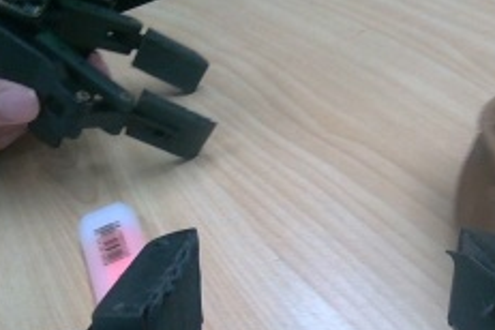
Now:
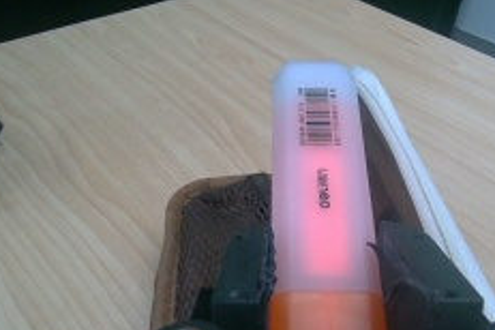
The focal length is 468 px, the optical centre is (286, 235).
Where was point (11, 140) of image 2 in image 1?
[212, 83]
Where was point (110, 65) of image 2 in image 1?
[293, 3]
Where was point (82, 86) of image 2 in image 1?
[270, 26]
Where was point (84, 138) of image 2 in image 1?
[292, 75]
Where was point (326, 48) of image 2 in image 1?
out of view
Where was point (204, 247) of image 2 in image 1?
out of view
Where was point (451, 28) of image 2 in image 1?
out of view
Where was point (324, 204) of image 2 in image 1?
out of view
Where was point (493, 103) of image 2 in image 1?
out of view
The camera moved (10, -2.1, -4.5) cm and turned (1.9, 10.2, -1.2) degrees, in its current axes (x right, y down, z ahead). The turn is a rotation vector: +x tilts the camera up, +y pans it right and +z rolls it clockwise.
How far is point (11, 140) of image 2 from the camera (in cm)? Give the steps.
Match in image 1: (212, 83)
Lens distortion: small
Corrected for the turn = (212, 83) rotated by (-1.9, -10.2, 1.2) degrees = (128, 91)
Parallax in x = 128 − 11 = 117 px
Pixels from centre = 128 − 286 = -158 px
Depth = (focal length × move right − pixels from centre × move ahead) ÷ parallax = (468 × 10 − (-158) × (-4.5)) ÷ 117 = (4680 − 711) ÷ 117 = 3969 ÷ 117 = 33.9 cm
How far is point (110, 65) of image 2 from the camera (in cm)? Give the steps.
Match in image 1: (293, 3)
Lens distortion: small
Corrected for the turn = (293, 3) rotated by (-1.9, -10.2, 1.2) degrees = (214, 19)
Parallax in x = 214 − 110 = 104 px
Pixels from centre = 214 − 286 = -72 px
Depth = (focal length × move right − pixels from centre × move ahead) ÷ parallax = (468 × 10 − (-72) × (-4.5)) ÷ 104 = (4680 − 324) ÷ 104 = 4356 ÷ 104 = 41.9 cm
